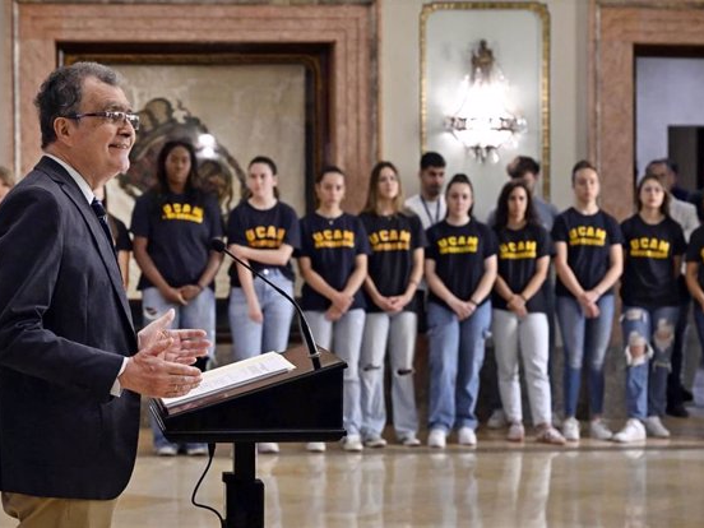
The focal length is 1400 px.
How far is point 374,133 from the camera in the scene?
9.60 m

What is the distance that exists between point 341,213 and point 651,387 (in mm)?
2378

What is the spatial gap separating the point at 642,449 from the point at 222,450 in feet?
8.30

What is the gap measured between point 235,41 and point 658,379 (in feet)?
12.0

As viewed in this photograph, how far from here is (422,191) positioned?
9406mm

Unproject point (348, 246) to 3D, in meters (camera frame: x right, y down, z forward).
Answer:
(-0.02, -0.10, 8.48)

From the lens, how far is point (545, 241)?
346 inches

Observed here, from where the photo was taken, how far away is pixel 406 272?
28.4 feet

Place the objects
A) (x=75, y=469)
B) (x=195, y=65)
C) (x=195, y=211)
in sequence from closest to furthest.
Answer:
(x=75, y=469)
(x=195, y=211)
(x=195, y=65)

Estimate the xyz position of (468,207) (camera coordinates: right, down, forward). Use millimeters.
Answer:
(736, -358, 8816)

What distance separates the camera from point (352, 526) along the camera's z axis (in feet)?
19.9

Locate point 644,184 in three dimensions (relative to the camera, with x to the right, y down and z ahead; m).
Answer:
(1.88, -0.51, 9.01)

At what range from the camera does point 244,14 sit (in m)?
9.57

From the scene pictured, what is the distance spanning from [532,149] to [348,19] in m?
1.56

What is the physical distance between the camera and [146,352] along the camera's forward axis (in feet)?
8.90

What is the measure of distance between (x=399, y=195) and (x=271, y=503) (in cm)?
278

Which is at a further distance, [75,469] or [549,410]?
[549,410]

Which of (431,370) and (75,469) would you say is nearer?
(75,469)

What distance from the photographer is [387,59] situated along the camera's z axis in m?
9.66

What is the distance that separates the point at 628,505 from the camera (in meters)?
6.55

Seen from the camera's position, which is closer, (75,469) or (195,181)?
(75,469)

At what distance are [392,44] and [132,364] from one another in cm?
720

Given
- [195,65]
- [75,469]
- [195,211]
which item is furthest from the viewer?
[195,65]
